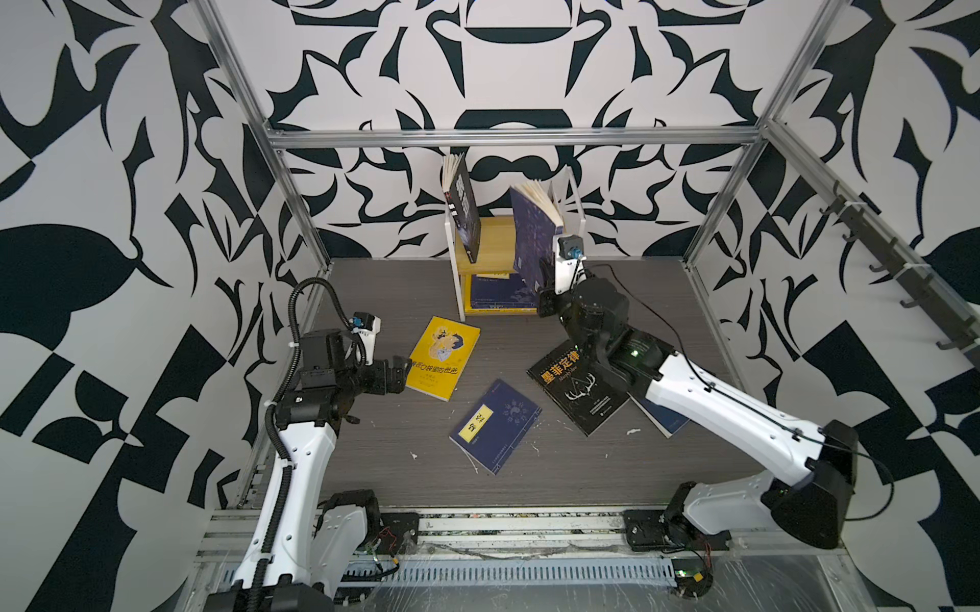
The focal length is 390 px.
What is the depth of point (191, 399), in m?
0.74
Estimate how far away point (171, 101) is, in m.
0.70
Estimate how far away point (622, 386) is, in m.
0.52
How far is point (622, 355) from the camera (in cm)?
52.6
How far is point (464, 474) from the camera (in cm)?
83.5
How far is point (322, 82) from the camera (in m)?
0.87
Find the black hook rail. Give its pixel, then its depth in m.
(862, 228), 0.664 m
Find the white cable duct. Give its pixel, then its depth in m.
(622, 572), 0.716 m
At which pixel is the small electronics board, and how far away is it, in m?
(693, 578), 0.714 m
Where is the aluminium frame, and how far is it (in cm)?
(282, 139), 95.1 cm
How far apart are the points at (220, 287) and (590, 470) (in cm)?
88.3
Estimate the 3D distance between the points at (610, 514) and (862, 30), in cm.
104.1
